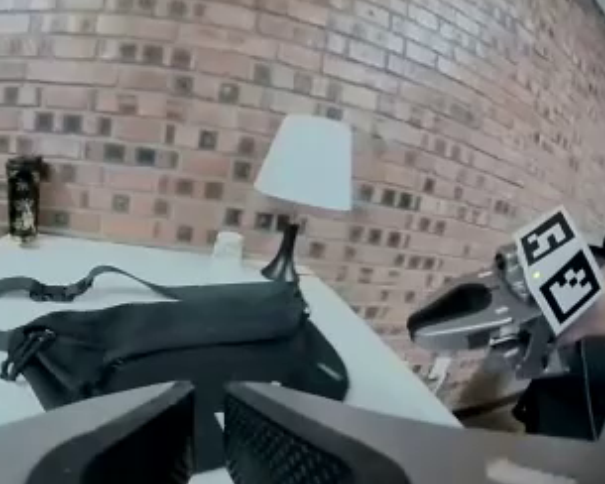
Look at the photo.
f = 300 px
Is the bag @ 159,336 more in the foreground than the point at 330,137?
yes

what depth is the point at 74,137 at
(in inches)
21.3 in.

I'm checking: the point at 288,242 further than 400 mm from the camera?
yes

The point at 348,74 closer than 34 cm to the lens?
no

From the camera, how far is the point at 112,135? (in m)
About 0.578 m.

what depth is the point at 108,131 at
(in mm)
571 mm.

